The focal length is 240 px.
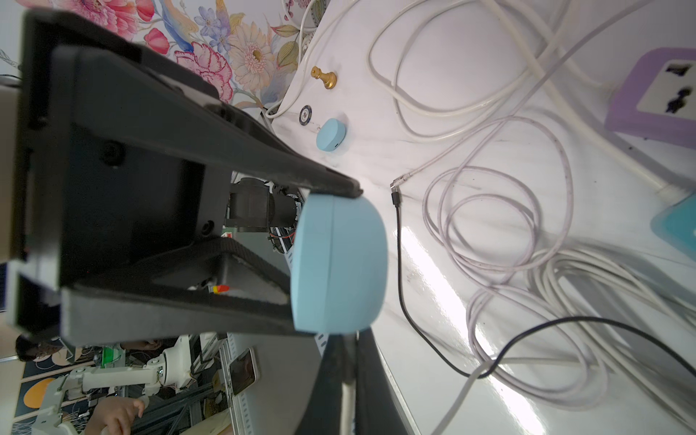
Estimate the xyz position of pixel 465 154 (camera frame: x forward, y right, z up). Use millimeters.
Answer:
(283, 147, 59)

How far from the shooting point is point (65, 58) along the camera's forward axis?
61 millimetres

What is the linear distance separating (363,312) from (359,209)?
28mm

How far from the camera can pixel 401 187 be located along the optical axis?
343mm

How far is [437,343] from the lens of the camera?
0.294 meters

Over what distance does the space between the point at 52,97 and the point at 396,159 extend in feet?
1.087

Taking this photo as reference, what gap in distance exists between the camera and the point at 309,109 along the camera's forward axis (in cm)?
50.9

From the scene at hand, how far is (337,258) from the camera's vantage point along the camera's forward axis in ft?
0.219

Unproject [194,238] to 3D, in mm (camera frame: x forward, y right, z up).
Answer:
(115, -68, -13)

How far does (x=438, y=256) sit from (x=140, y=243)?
28.9 centimetres

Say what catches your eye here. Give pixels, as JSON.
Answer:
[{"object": "white cable", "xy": [348, 396]}]

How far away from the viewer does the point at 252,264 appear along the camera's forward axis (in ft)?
0.375

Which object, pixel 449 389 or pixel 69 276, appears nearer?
pixel 69 276

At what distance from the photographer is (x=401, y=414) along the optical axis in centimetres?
32.0

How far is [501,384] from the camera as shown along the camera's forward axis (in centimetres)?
24.6

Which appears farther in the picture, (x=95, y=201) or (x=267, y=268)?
(x=267, y=268)

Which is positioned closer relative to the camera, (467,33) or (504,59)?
(504,59)

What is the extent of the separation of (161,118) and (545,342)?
31.5cm
